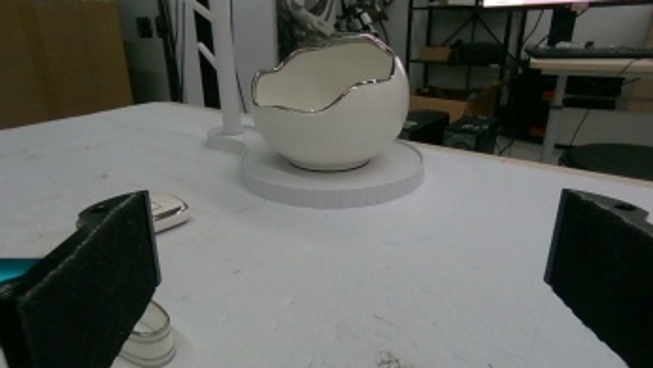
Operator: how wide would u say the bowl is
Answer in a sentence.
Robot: It measures about 4.8 inches.
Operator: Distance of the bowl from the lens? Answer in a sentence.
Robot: It's roughly 15.4 inches from the lens.
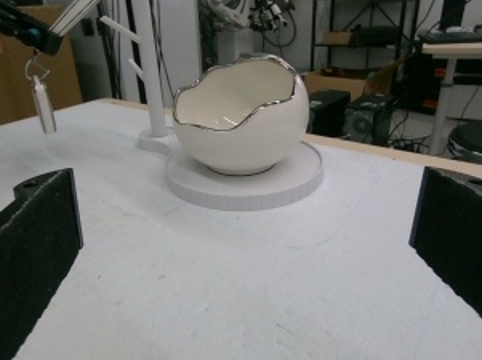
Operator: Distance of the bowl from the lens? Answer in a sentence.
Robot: It's roughly 11.7 inches from the lens.
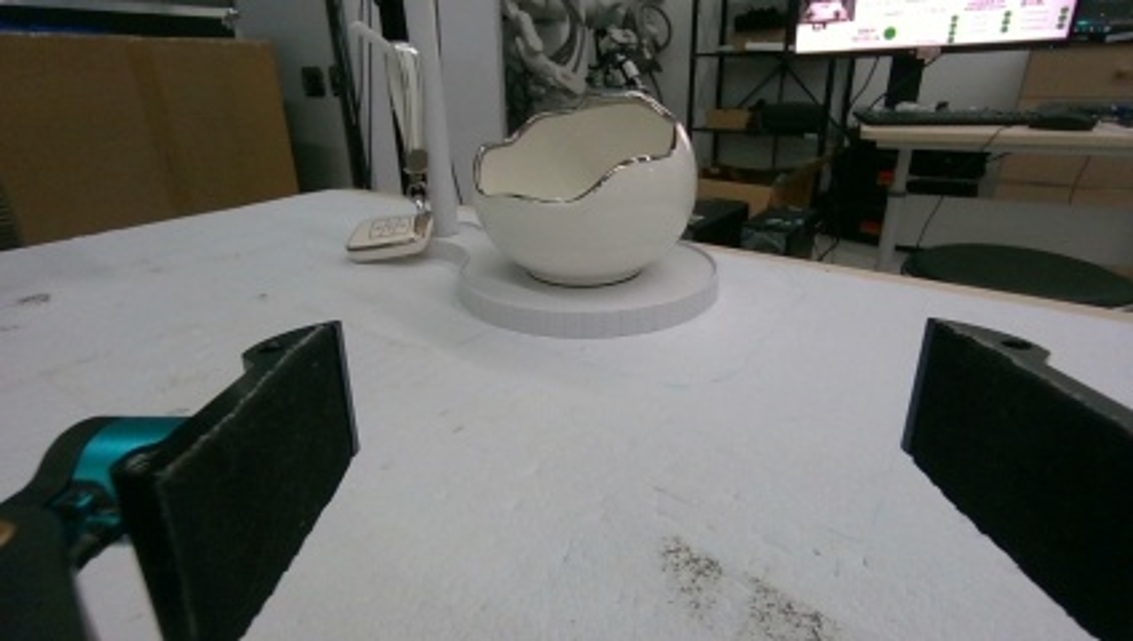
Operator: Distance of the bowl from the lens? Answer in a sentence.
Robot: It's roughly 11.6 inches from the lens.
